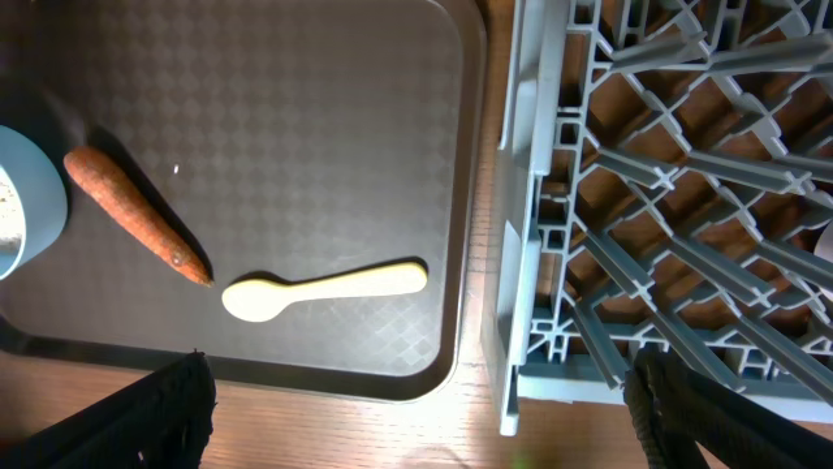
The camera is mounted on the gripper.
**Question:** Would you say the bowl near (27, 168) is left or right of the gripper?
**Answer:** Left

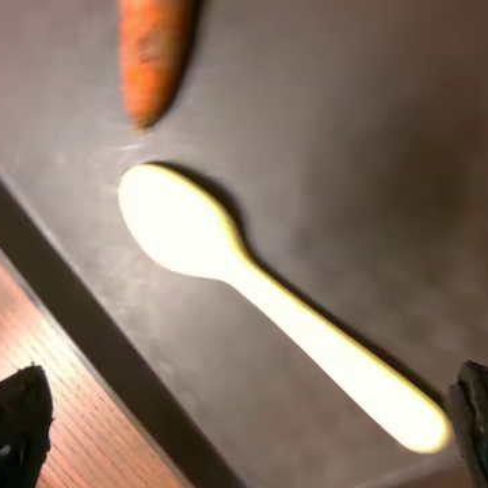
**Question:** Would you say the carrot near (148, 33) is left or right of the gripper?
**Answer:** Left

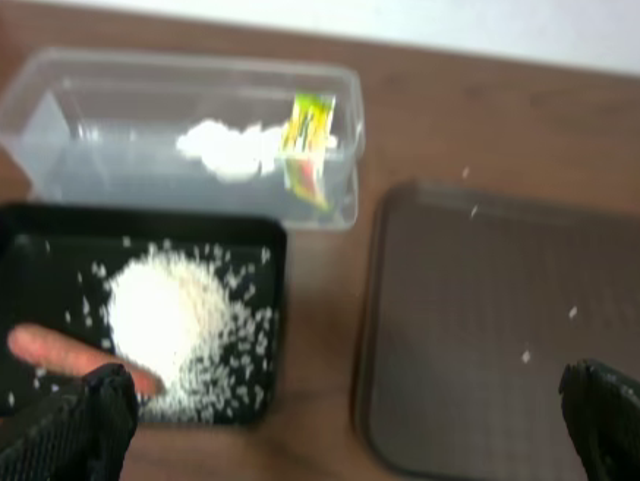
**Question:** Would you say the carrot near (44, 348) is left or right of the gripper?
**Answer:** Left

